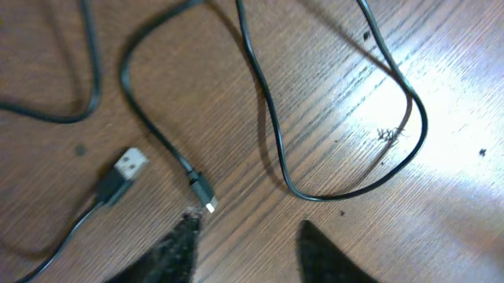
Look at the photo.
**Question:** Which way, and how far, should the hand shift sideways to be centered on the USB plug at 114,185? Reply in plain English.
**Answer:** 7.2 cm left, approximately.

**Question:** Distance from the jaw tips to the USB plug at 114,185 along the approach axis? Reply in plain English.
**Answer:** 3.9 cm or so.

